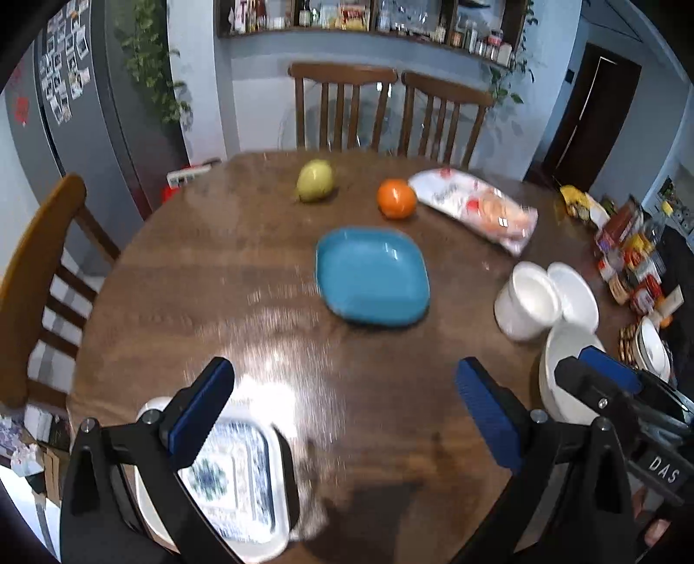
So how far is the spot at (450, 370) from the white square blue-patterned plate at (234, 477) in metres? If something is missing from the image, reply "absent".

0.242 metres

Give the pixel coordinates of the round wooden table. If something is missing from the image, reply "absent".

(260, 278)

